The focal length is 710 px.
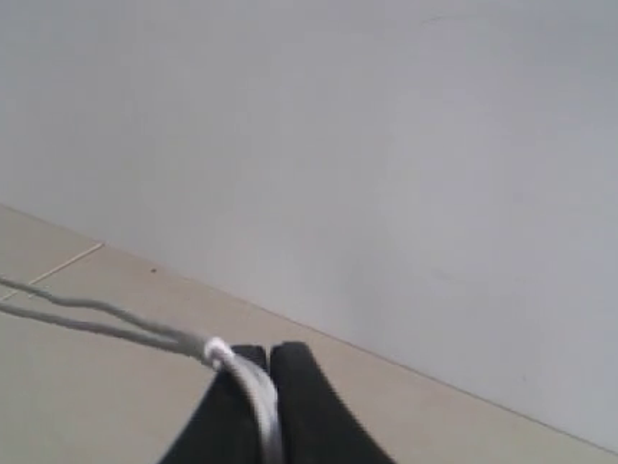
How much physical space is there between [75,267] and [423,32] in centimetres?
59.6

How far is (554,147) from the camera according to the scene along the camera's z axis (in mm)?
550

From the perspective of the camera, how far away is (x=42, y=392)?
737 mm

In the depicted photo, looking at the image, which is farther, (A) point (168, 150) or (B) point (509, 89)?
(A) point (168, 150)

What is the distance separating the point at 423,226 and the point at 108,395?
36.4 cm

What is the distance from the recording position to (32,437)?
68.3 cm

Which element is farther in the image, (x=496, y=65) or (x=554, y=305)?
(x=554, y=305)

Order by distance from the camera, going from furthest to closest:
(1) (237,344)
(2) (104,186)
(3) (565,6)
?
(2) (104,186), (1) (237,344), (3) (565,6)

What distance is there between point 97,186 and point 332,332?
389 millimetres

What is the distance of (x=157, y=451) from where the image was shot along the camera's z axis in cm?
66.1

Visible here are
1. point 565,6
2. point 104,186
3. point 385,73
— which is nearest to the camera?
point 565,6

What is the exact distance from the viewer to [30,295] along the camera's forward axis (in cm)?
89.6

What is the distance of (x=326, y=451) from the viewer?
0.084m

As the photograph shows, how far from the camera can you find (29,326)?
83.7 centimetres

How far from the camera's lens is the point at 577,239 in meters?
0.575

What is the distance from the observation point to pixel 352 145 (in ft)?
2.162

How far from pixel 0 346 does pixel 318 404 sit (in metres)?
0.804

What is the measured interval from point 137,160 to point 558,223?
0.508 m

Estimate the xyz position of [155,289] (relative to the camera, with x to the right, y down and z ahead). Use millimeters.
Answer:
(-194, 73, 893)

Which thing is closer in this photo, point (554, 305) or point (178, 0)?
point (554, 305)

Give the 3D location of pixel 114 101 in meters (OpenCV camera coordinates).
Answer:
(-0.237, -0.159, 0.842)

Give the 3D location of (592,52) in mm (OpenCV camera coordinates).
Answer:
(195, -124, 503)

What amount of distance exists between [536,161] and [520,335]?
0.551 feet
